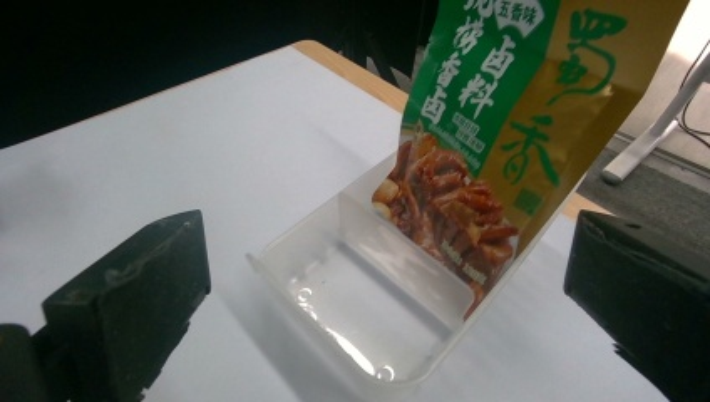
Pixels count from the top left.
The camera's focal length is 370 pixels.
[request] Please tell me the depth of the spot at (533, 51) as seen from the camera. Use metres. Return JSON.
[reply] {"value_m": 0.204}
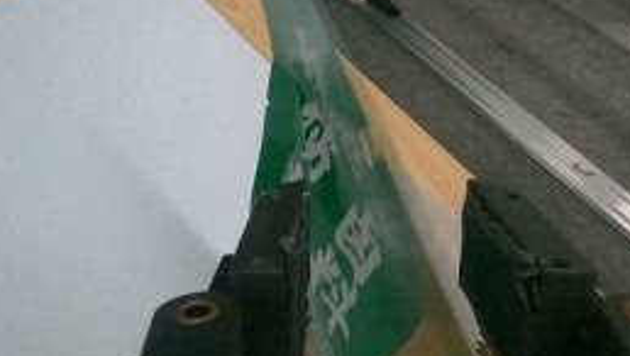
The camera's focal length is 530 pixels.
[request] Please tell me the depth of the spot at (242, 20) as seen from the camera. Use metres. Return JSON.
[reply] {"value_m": 0.465}
